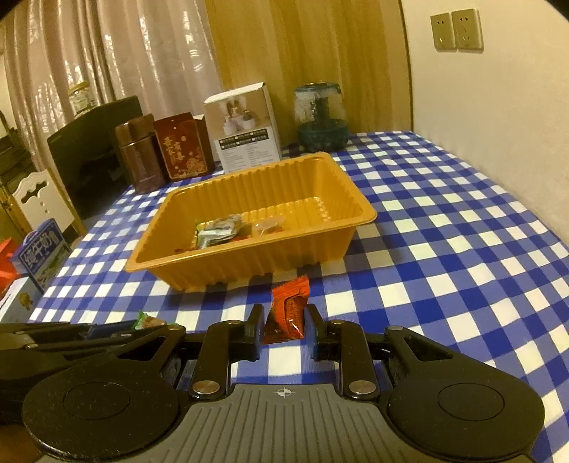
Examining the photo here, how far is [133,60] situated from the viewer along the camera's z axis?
111.3 cm

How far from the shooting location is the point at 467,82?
36.3cm

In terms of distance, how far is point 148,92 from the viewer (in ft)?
4.121

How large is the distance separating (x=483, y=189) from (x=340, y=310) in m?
0.359

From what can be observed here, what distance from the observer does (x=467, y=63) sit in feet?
1.094

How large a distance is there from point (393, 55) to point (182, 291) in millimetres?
745

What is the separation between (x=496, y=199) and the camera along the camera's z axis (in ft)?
1.092

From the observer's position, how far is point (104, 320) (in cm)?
28.1

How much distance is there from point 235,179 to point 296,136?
1.127 feet

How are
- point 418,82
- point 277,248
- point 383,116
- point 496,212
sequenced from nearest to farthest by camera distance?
point 277,248
point 496,212
point 418,82
point 383,116

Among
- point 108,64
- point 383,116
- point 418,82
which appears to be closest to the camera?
point 418,82

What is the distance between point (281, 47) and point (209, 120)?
270mm

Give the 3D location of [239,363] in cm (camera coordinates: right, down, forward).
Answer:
(-3.9, 10.4, 21.7)

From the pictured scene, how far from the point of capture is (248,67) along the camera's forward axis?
1.836ft

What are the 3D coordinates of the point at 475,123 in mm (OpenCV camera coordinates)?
(384, -245, 390)

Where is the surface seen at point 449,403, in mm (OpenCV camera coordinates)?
(39, 37, 45)

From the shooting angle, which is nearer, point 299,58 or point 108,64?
point 299,58

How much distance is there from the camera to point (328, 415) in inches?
1.91

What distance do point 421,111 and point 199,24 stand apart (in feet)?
4.184

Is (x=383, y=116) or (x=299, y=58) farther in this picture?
(x=383, y=116)

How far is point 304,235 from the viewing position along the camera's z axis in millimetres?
247

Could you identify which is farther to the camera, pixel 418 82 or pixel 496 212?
pixel 418 82

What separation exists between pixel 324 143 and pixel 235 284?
419 millimetres
